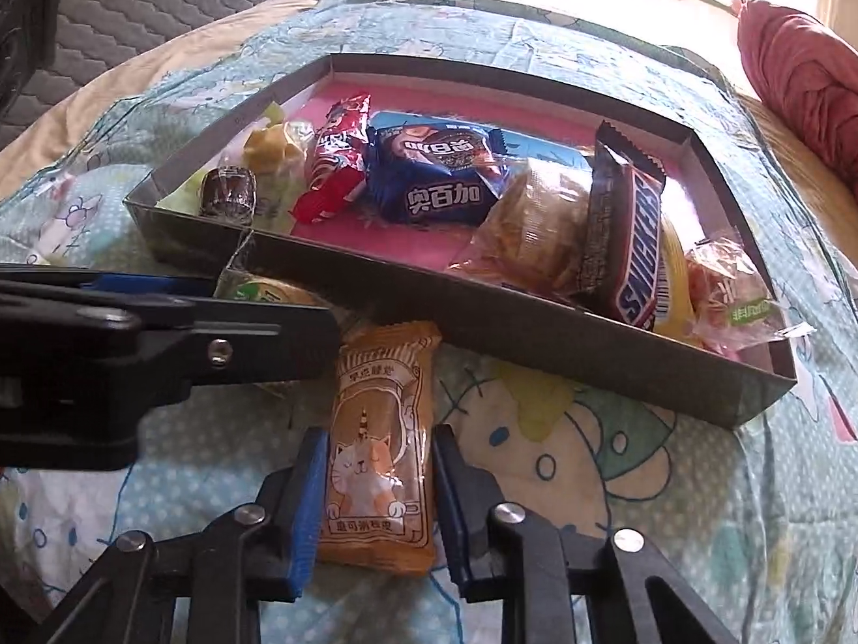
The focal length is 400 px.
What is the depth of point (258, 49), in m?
0.376
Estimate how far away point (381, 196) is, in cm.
17.3
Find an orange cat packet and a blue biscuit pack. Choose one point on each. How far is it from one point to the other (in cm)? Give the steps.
Orange cat packet: at (380, 486), depth ~ 10.0 cm
Blue biscuit pack: at (431, 168), depth ~ 16.3 cm
Offset in the image plane ~ 11.4 cm
Depth offset = 16.3 - 10.0 = 6.3 cm
Distance = sqrt(offset in the image plane**2 + depth offset**2) = sqrt(11.4**2 + 6.3**2) = 13.0 cm
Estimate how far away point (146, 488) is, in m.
0.114
